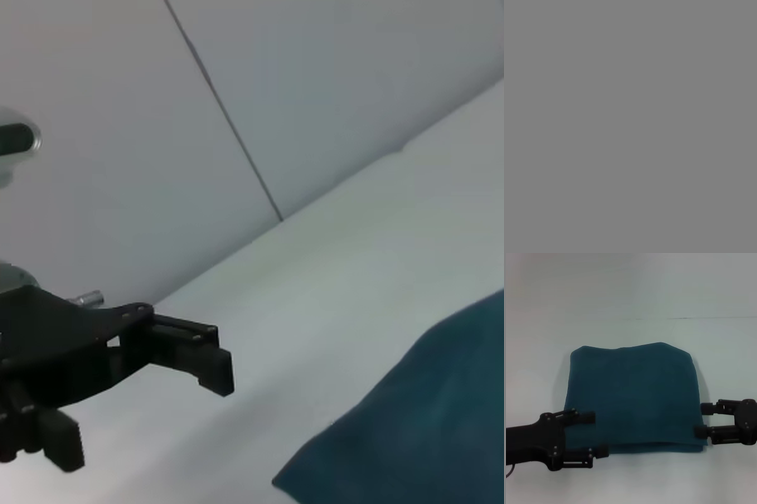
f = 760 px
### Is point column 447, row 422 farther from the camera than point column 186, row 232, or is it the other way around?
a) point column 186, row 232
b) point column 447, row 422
a

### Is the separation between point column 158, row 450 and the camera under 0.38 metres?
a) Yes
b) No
b

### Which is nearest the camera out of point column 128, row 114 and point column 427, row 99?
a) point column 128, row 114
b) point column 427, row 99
a

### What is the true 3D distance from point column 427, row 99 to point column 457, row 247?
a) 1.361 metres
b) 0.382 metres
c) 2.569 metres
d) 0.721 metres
b

